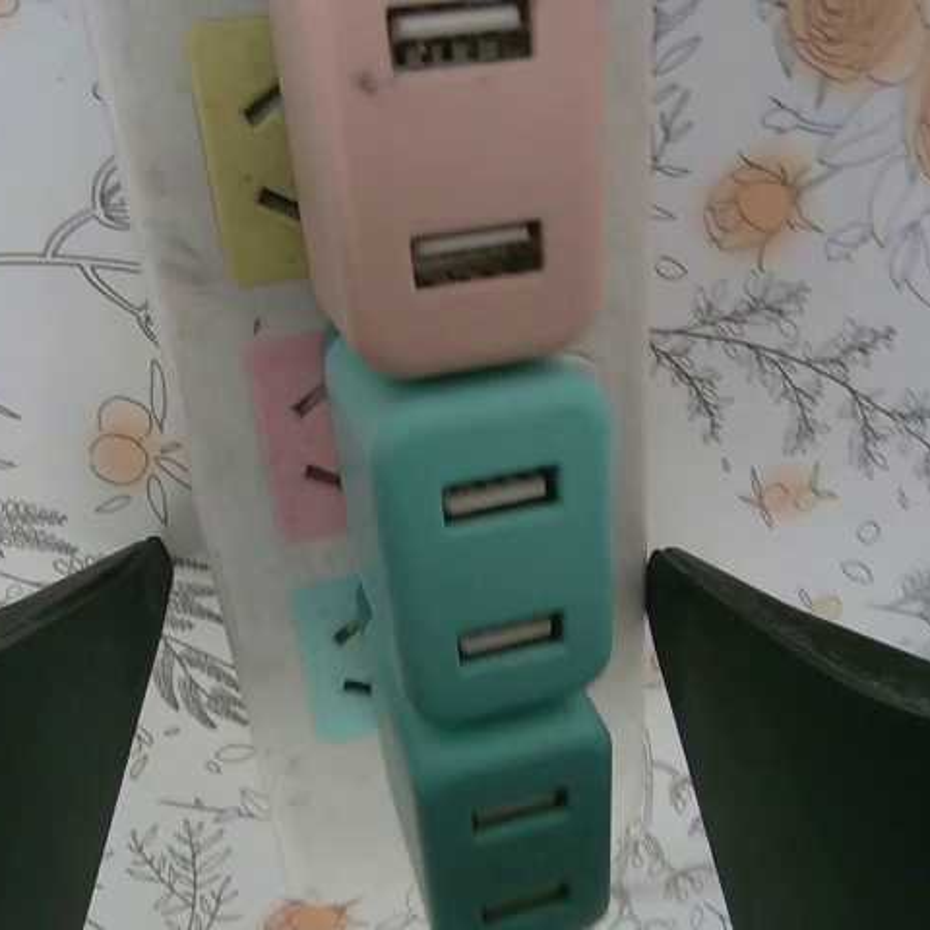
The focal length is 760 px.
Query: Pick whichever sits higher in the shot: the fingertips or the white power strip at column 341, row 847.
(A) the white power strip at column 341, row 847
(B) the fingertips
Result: B
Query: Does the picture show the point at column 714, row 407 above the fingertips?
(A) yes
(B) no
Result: A
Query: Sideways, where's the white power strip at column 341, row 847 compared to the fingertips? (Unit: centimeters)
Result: 1.2 centimeters left
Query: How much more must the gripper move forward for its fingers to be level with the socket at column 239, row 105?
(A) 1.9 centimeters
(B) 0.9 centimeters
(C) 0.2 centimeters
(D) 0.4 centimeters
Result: A
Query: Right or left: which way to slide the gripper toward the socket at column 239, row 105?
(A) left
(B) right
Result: A
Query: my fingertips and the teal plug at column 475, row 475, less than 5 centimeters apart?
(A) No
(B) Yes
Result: A
